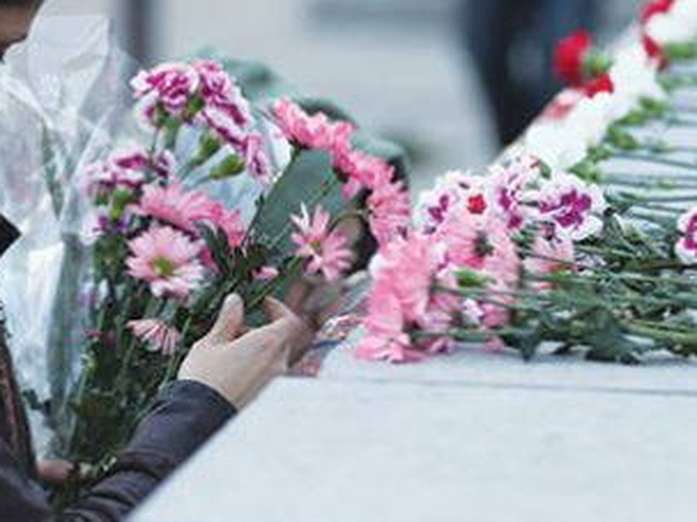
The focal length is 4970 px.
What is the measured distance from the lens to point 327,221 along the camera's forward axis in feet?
16.2

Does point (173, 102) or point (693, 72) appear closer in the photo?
point (173, 102)

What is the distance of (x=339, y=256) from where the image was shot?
4895 mm

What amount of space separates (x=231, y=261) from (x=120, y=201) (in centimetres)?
18

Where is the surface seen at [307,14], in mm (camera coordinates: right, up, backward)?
(-153, 907, -18325)

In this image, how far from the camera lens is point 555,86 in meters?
13.5

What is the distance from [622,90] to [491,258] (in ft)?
5.83

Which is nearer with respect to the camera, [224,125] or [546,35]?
[224,125]

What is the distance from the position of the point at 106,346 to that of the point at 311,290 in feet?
0.71

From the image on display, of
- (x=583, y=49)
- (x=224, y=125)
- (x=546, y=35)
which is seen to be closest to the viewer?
(x=224, y=125)

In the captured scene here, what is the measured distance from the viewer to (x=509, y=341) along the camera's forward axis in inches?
172

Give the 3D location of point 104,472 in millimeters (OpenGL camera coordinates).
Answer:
(-239, -208, -4892)

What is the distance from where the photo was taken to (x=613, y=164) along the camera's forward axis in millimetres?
5618

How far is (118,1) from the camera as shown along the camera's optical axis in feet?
55.9

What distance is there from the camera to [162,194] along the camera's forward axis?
4943mm

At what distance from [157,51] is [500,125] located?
8.51 feet

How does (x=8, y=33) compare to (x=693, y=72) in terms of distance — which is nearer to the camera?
(x=8, y=33)

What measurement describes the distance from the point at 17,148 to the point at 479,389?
1.21 metres

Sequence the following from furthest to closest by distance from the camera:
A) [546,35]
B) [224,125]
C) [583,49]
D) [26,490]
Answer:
[546,35] → [583,49] → [224,125] → [26,490]

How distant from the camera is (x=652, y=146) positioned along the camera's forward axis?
5.86 meters

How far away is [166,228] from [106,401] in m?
0.20

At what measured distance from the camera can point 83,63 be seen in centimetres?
530

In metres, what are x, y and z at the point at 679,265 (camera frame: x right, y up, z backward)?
(0.31, 0.00, -4.65)
